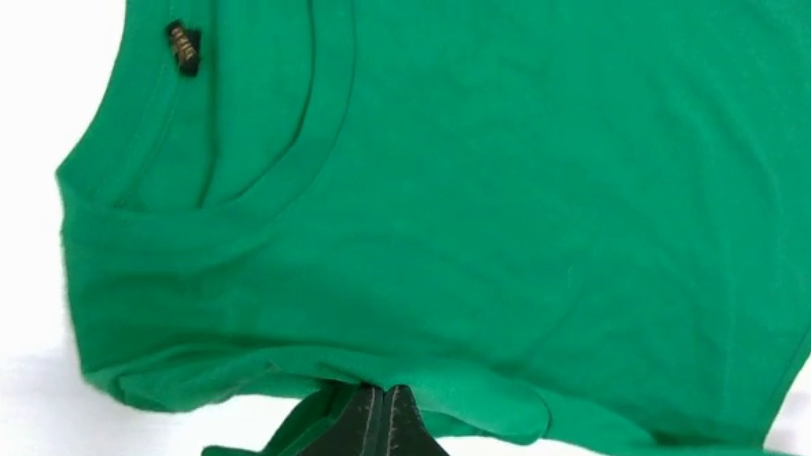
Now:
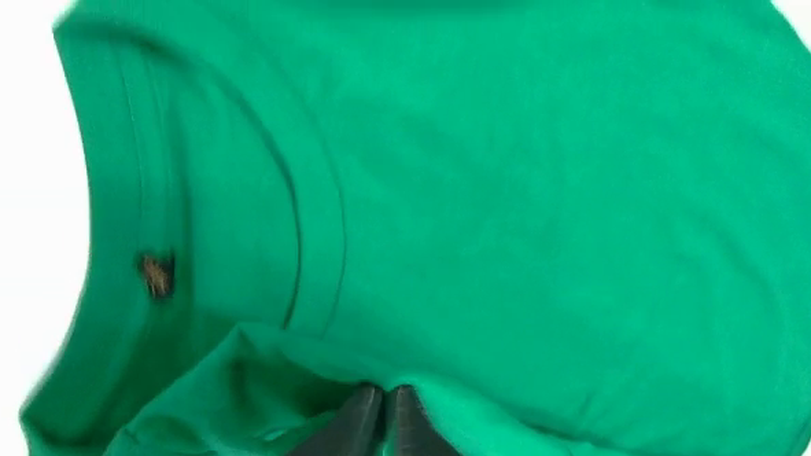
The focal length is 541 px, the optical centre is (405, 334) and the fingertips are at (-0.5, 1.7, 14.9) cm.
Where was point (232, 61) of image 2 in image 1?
out of view
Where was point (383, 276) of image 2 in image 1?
[389, 92]
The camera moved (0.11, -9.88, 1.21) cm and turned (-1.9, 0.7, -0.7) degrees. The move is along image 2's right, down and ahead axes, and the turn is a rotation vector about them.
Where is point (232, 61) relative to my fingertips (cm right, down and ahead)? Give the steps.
Same point in image 1: out of view, so can't triangulate
Depth by eye ≈ 18.1 cm
Right of the camera ≈ -5.9 cm
Down from the camera ≈ -9.3 cm
From the fingertips = (right, down, depth) − fingertips = (-5.9, -9.3, 18.1) − (-0.5, 1.7, 14.9) = (-5.4, -11.0, 3.2) cm
If I closed now, would that point be between the fingertips? no
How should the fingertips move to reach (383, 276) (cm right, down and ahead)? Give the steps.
Same point in image 1: (389, 92)
Lens distortion: small
Corrected for the turn = (389, 92) rotated by (1.9, -0.7, 0.7) degrees = (385, 70)
Shift in y = 70 − 276 = -206 px
Pixels from centre = 70 − 334 = -264 px
Depth = (focal length × move down − pixels from centre × move ahead) ÷ shift = (541 × (-9.88) − (-264) × 1.21) ÷ (-206) = (-5345.08 − (-319.44)) ÷ (-206) = -5025.64 ÷ (-206) = 24.4 cm
Right of the camera = (x − centre x) × depth ÷ focal length = (383 − 405) × 24.4 ÷ 541 = -1.0 cm
Down from the camera = (y − centre y) × depth ÷ focal length = (276 − 334) × 24.4 ÷ 541 = -2.6 cm
From the fingertips = (right, down, depth) − fingertips = (-1.0, -2.6, 24.4) − (-0.5, 1.7, 14.9) = (-0.5, -4.3, 9.5) cm
If I closed now, would that point be between the fingertips? no
